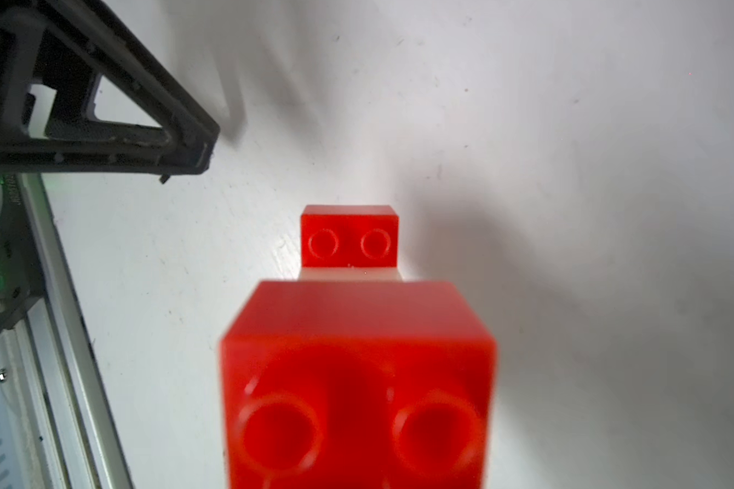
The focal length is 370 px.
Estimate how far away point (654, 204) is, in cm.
13.0
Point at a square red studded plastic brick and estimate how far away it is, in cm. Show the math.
Position in the image: (349, 235)
Endpoints: (301, 236), (397, 236)
Span in the image = 397 - 301 = 96 px
Physical span ≈ 3.1 cm
Depth = focal length × physical span / span in the image = 370 × 3.1 / 96 = 11.9 cm
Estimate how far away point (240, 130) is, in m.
0.205
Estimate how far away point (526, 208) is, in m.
0.145
